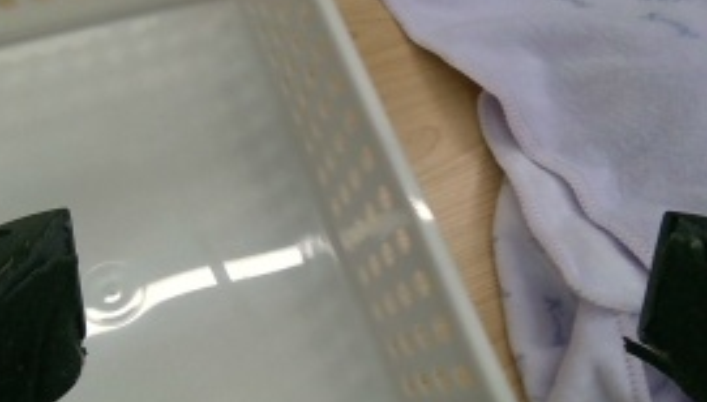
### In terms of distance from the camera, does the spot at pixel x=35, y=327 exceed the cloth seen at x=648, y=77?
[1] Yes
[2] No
[2]

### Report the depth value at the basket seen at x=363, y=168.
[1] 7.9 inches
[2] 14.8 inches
[1]

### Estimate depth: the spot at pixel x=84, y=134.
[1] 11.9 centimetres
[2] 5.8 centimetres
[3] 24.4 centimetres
[3]

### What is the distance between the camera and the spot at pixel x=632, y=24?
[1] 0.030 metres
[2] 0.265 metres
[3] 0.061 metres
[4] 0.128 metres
[2]

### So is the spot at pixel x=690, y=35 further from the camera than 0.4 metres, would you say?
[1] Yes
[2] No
[2]

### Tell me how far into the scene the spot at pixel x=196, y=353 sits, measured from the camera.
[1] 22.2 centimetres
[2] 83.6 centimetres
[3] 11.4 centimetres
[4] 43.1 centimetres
[1]

